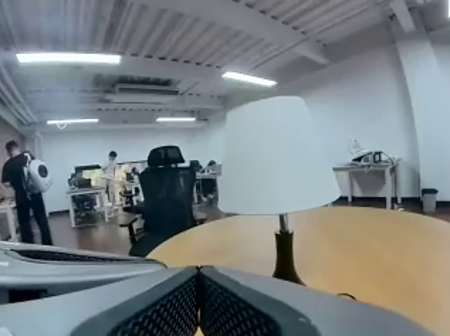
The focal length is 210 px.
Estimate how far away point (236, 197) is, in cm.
32.1
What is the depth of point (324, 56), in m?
3.482
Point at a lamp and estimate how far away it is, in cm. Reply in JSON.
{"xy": [280, 175], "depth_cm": 28.9}
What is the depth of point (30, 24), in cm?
201.8
